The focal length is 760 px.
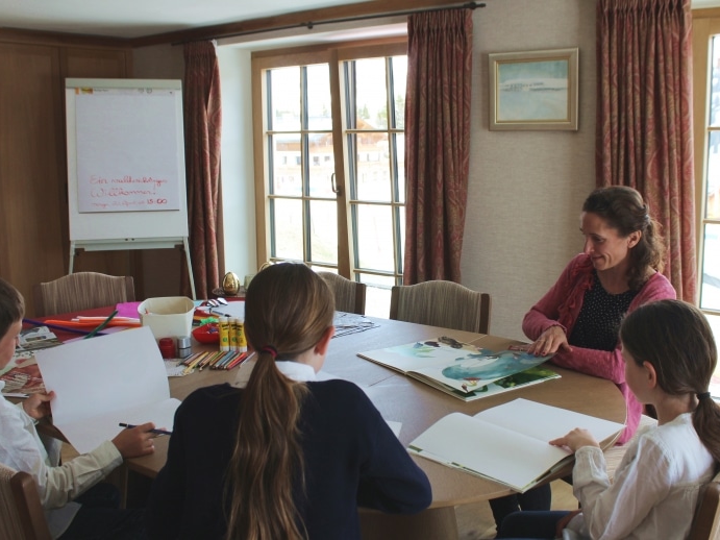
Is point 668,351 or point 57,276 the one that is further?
point 57,276

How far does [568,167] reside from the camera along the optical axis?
3715 mm

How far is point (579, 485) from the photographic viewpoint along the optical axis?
1.51 m

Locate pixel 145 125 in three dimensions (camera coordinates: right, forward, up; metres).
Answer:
(-1.40, 4.98, 0.94)

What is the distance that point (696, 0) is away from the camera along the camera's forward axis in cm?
327

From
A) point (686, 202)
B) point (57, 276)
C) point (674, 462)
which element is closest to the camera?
point (674, 462)

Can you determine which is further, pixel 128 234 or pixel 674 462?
pixel 128 234

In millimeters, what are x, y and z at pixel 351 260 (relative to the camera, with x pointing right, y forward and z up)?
(-54, 4946, 64)

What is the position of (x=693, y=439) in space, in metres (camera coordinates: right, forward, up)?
(0.61, 1.39, -0.31)

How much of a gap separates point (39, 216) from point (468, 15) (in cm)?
333

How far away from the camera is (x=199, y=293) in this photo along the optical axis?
5293mm

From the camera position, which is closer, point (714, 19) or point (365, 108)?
point (714, 19)

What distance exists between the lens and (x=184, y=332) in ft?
7.89

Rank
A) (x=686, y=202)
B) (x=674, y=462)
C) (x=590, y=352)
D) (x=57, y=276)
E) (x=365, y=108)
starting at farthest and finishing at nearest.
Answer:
1. (x=57, y=276)
2. (x=365, y=108)
3. (x=686, y=202)
4. (x=590, y=352)
5. (x=674, y=462)

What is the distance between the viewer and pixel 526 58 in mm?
3726

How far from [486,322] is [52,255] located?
3.75 metres

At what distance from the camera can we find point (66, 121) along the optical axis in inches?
196

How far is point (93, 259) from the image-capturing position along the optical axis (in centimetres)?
571

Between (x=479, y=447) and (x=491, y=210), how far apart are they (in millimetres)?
2496

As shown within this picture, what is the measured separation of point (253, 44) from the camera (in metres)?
5.07

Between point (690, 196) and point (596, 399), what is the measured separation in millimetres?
1700

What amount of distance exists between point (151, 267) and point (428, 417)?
4.40 m

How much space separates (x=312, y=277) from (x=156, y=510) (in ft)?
1.64
